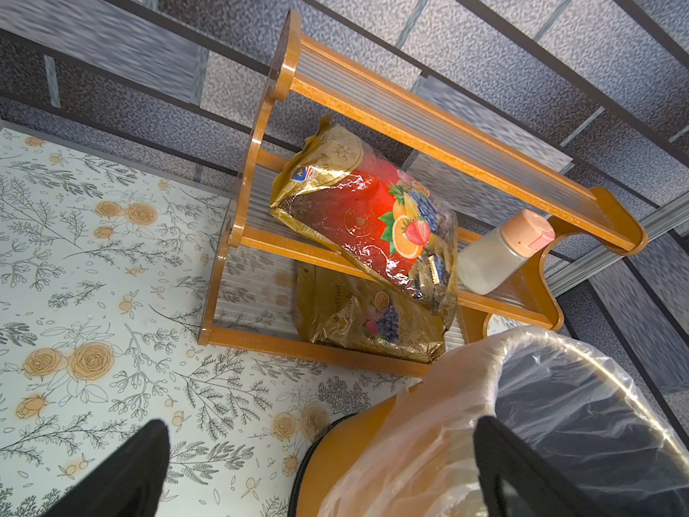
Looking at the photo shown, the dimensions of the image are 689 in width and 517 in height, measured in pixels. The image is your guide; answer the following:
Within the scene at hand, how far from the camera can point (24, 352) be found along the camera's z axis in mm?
286

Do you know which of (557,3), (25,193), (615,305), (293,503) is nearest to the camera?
(293,503)

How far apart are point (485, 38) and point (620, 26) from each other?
183 millimetres

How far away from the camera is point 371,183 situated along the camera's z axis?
1.165ft

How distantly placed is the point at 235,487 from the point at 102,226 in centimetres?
34.4

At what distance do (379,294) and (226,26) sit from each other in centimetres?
40.2

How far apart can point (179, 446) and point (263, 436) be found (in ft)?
0.296

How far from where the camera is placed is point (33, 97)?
404 millimetres

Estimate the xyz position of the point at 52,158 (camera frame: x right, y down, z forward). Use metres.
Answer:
(-0.415, -0.133, 0.409)

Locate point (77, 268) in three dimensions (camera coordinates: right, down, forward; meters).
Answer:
(-0.323, 0.011, 0.352)

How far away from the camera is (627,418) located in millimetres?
280

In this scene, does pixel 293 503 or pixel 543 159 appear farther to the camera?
pixel 543 159

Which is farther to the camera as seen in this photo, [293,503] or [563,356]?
[293,503]

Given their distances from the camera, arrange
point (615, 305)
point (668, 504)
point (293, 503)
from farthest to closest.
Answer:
point (615, 305), point (293, 503), point (668, 504)

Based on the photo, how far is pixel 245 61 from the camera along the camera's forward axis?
0.410 m

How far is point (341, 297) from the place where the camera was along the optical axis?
0.474 metres

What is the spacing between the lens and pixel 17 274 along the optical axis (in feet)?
1.042

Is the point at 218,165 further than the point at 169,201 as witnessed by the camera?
Yes

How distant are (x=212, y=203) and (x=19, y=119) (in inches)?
11.46

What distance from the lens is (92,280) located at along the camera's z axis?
35.3 cm

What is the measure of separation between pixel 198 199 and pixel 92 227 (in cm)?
15.5

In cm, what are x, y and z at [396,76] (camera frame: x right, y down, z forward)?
(7.2, -24.4, 45.3)

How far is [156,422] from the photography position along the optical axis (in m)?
0.083
